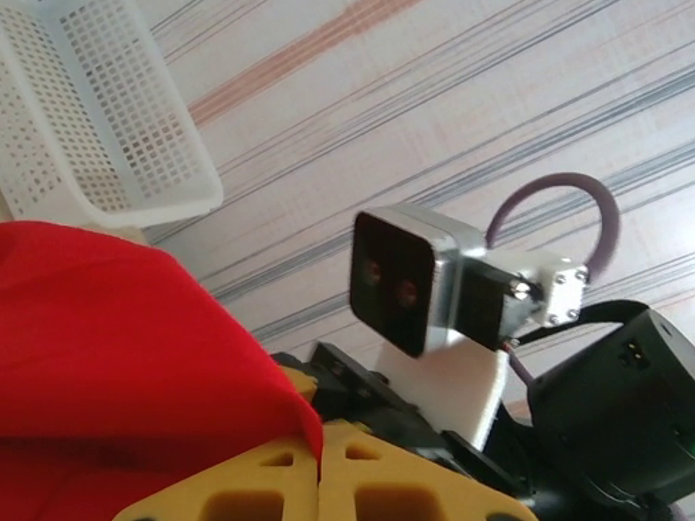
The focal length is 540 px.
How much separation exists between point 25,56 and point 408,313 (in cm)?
59.8

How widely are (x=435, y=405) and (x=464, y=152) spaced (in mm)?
484

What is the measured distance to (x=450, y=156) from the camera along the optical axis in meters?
0.635

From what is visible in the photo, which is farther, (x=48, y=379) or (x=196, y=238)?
(x=196, y=238)

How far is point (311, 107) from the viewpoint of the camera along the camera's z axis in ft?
2.128

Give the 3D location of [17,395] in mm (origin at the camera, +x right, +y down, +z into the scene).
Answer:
(-58, 24, 89)

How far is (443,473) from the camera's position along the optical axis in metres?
0.074

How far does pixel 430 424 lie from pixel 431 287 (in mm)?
58

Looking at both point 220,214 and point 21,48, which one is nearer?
point 21,48

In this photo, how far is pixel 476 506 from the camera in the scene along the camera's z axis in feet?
0.217

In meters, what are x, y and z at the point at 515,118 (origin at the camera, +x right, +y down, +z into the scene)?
(0.188, -0.161, 0.613)

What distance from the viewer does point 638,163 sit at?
23.75 inches

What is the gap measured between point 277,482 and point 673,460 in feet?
0.568

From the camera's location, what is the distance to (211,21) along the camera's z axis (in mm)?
643

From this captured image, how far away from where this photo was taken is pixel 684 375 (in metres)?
0.184

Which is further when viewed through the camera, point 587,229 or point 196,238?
point 196,238

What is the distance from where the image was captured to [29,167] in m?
0.433
